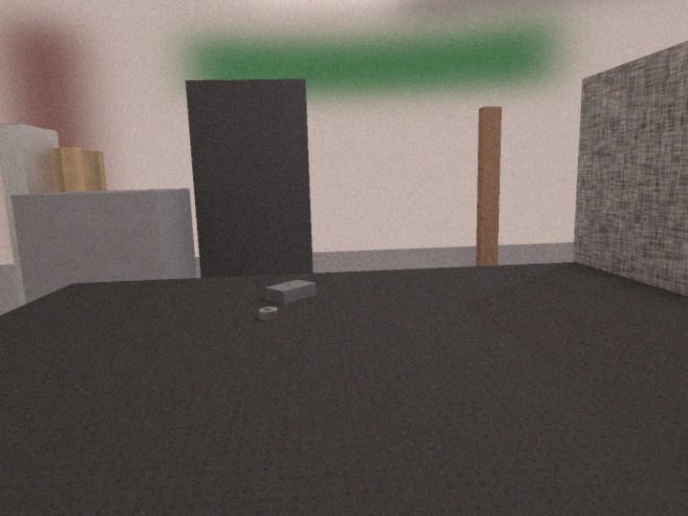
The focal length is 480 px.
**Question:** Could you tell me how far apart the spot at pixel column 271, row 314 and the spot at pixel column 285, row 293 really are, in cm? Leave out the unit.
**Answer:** 9.6

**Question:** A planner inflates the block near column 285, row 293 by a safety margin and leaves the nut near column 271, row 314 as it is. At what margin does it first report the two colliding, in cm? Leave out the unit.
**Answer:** 6.8

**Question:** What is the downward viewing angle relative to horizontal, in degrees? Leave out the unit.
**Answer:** 9

